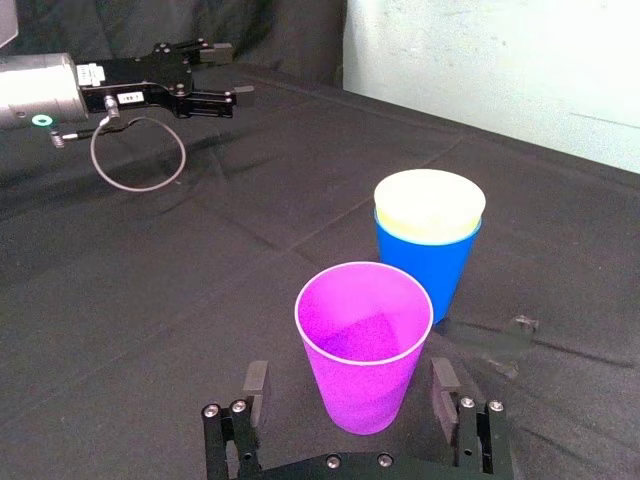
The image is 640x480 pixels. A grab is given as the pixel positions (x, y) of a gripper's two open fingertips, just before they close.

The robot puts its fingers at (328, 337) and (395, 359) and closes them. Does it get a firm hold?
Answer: No

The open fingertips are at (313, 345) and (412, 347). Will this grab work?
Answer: No

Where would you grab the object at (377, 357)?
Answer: [[280, 343], [447, 349]]

